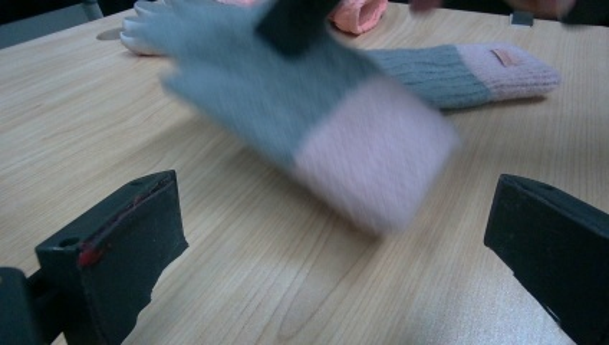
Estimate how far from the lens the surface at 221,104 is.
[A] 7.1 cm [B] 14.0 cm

B

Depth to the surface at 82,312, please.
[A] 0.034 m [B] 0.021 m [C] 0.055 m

C

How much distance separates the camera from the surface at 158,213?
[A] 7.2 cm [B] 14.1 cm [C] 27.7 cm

A

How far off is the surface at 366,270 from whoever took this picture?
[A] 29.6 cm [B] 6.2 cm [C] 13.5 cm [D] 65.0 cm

C

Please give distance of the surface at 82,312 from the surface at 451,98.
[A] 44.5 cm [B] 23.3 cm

B

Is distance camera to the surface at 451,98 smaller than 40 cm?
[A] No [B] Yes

B

